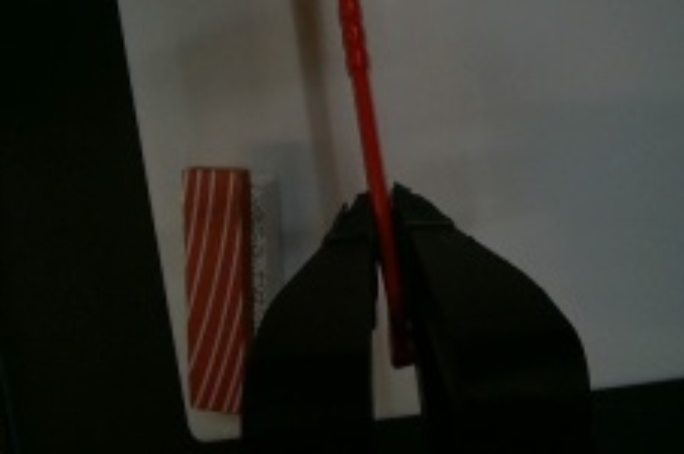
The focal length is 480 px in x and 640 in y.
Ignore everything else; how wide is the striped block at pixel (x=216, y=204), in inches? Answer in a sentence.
Edge to edge, the striped block at pixel (x=216, y=204) spans 1.0 inches.
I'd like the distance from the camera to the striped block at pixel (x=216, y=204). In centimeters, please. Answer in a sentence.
The striped block at pixel (x=216, y=204) sits 18.3 centimeters from the camera.
